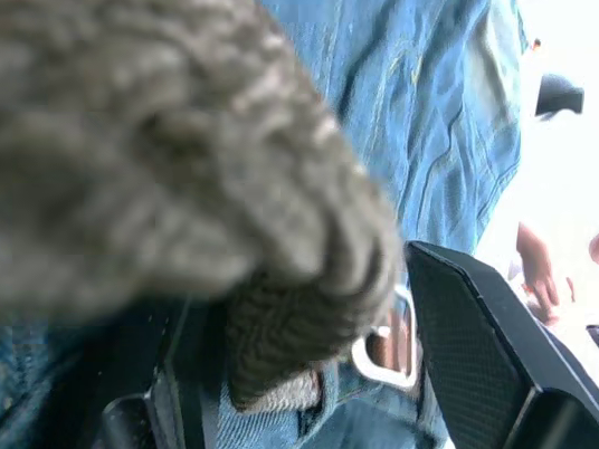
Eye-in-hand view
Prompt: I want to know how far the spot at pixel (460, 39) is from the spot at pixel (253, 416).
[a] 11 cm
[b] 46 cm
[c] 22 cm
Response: c

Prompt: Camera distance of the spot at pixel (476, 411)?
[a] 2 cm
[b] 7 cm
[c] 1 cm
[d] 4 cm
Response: b

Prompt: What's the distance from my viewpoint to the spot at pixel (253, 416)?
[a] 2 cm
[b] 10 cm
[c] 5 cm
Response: b

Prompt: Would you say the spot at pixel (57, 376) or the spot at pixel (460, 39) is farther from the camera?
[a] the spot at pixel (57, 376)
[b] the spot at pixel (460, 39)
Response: b

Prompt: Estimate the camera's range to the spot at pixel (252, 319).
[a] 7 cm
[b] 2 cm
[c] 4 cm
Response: a

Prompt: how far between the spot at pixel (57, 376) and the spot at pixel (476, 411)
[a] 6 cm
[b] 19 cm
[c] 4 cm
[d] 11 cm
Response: a

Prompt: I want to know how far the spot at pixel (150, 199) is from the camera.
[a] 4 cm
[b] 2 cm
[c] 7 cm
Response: c

